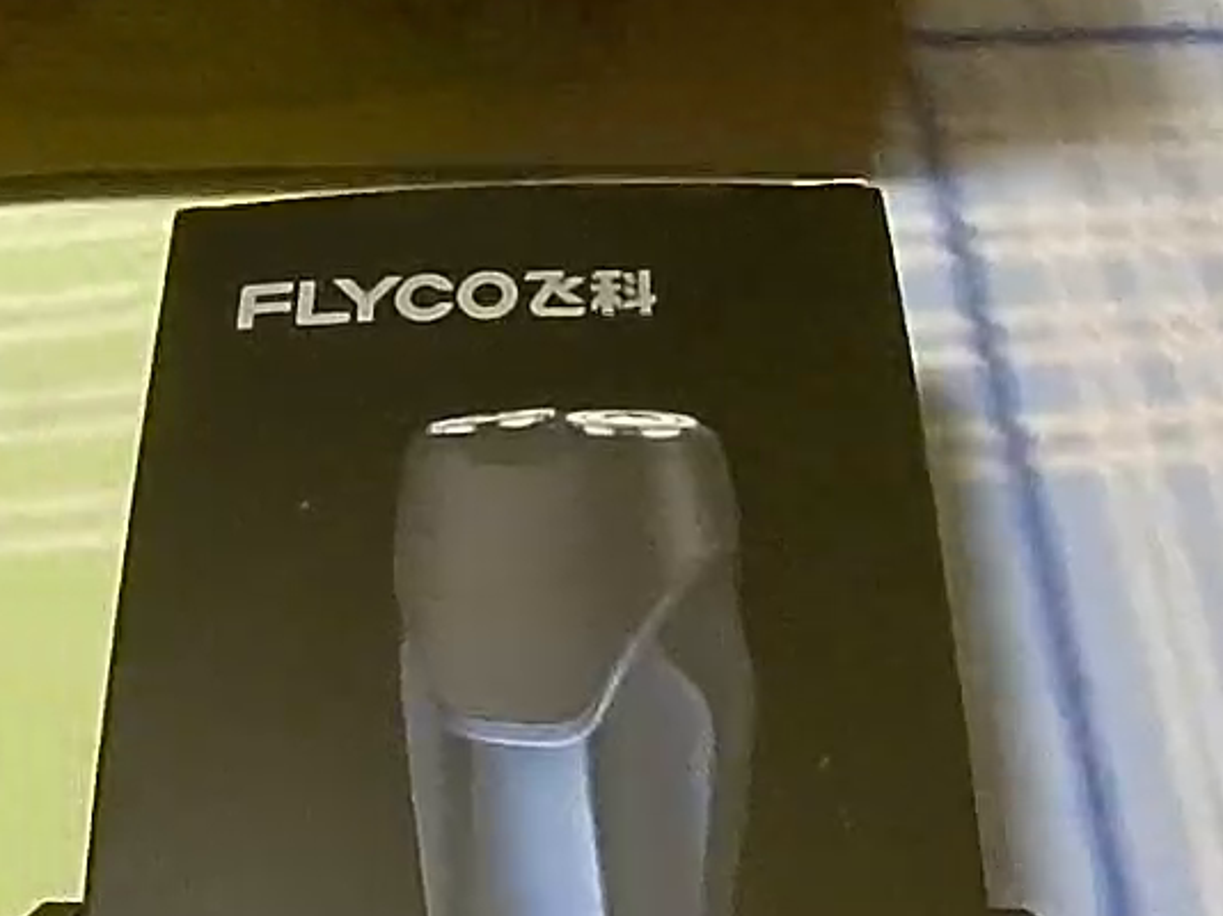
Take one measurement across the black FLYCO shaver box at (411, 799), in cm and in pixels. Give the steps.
Actual span ~ 6.6 cm
Edge pixels: (96, 801), (969, 796)
Span in the image = sqrt((969 - 96)**2 + (801 - 796)**2) = 873 px
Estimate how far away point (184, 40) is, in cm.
21.7
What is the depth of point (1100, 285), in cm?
23.0
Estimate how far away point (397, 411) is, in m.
0.146
